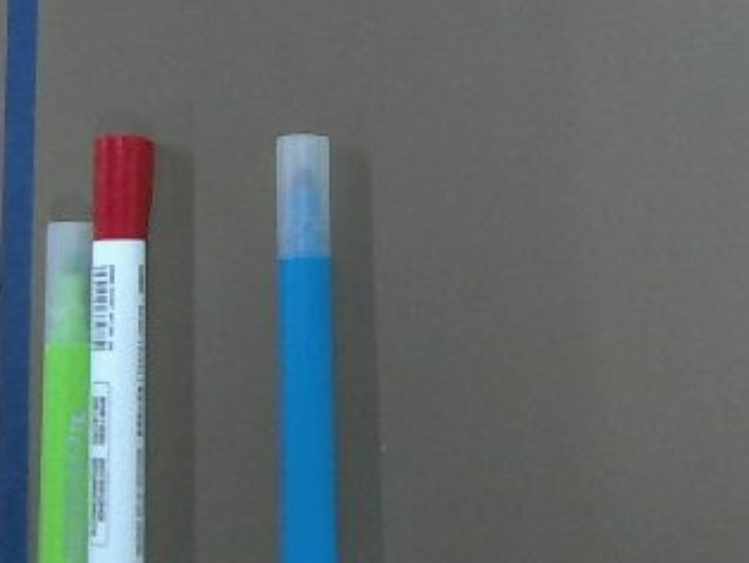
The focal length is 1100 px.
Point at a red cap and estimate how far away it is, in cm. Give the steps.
Position in the image: (120, 156)
Opposite edges: (124, 137), (124, 237)
Apparent span = 237 - 137 = 100 px
Real span ≈ 3.0 cm
Distance from the camera = focal length · real span / apparent span = 1100 · 3.0 / 100 = 33.0 cm
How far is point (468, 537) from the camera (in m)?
0.307
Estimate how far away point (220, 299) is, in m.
0.327
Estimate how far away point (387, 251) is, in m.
0.322
